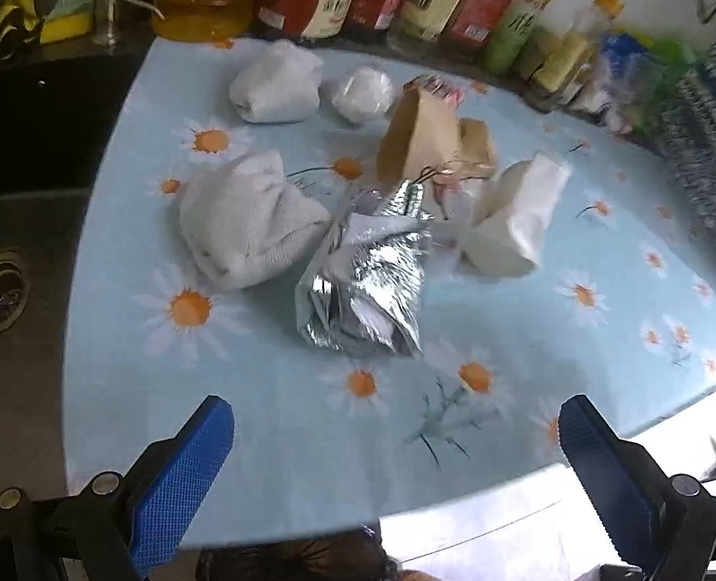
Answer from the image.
**Question:** the depth at the brown paper bag at (422, 137)? Give it in cm. Tell me briefly.
**Answer:** 24.1 centimetres, roughly.

**Question:** Compared with the daisy-print counter at (282, 427), is the crushed white cup at (520, 222) farther from the camera?
**Answer:** Yes.

**Question:** What's the depth of the crumpled silver foil bag at (366, 277) in this frame? Give it in cm. Answer in a sentence.
**Answer:** The camera is 18.3 centimetres from the crumpled silver foil bag at (366, 277).

**Question:** Of the spot at (506, 161) and the spot at (313, 460), which one is farther from the camera? Answer in a sentence.
**Answer:** The spot at (506, 161) is deeper.

